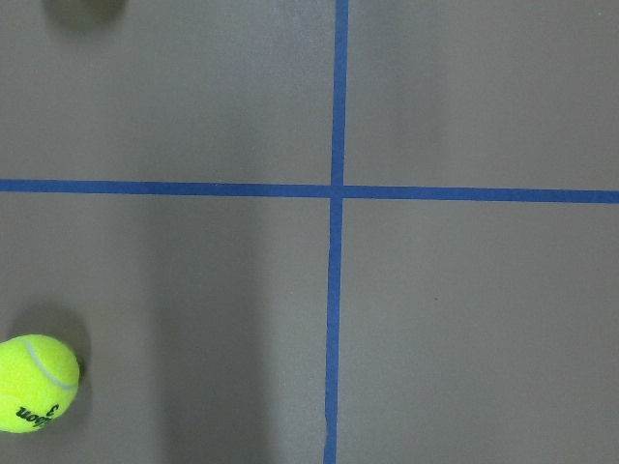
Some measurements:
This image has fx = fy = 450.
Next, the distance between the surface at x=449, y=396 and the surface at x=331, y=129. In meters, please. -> Best guess: 0.236 m.
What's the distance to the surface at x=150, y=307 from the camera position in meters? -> About 0.360 m from the camera.
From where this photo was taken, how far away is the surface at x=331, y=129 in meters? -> That's 0.355 m.
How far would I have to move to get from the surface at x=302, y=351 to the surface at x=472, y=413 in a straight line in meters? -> Around 0.146 m.
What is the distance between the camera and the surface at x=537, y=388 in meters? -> 0.359 m or so.
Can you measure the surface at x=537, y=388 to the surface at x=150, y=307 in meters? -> Estimated: 0.319 m.
